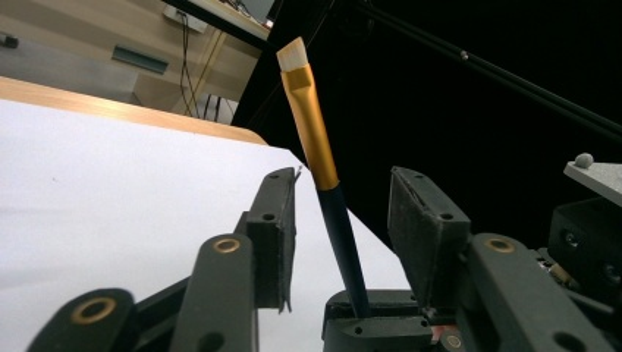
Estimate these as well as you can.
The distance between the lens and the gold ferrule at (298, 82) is 8 cm.
